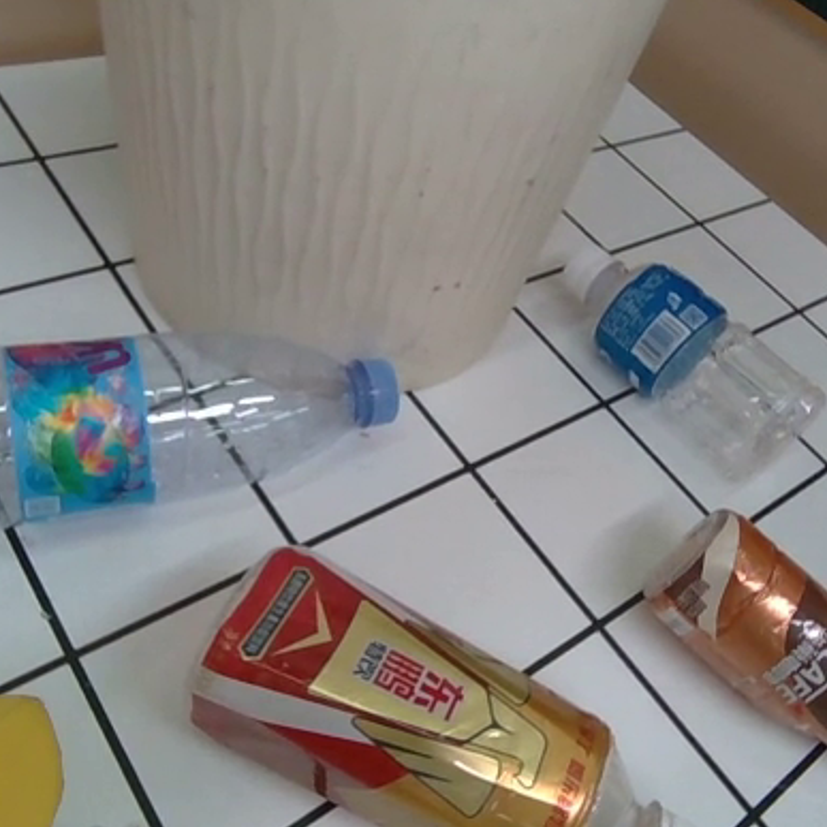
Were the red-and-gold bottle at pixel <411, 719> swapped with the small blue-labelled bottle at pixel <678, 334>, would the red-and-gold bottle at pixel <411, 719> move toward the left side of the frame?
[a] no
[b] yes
a
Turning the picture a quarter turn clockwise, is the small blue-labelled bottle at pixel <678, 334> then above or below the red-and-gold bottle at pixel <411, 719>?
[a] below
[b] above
a
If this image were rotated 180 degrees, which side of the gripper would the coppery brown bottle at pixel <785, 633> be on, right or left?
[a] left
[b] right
a
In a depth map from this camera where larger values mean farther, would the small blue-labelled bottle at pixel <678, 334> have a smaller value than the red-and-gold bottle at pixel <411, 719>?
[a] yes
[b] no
b
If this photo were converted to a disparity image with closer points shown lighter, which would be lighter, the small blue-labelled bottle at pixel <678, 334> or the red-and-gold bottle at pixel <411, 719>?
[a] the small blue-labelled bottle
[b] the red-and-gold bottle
b
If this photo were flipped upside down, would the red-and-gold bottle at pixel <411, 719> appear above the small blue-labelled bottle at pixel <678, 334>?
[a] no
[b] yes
b
